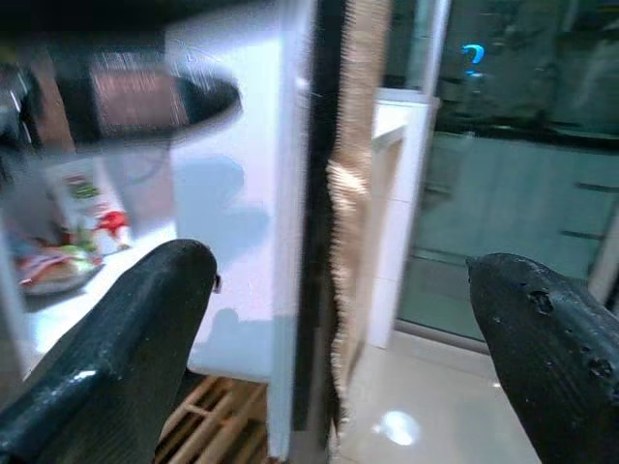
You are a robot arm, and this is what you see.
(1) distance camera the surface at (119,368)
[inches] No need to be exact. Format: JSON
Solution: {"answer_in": 2}
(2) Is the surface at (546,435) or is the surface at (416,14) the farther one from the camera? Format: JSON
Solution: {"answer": "surface at (416,14)"}
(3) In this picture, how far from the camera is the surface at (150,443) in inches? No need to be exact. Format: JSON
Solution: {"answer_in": 3}
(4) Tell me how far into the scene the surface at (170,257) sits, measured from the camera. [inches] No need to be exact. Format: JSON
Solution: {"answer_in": 3}
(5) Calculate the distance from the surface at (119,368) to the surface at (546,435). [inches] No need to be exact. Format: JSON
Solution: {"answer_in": 3}
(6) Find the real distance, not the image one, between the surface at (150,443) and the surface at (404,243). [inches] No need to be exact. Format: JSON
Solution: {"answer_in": 43}
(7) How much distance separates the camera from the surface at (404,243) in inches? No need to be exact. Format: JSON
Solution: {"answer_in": 44}
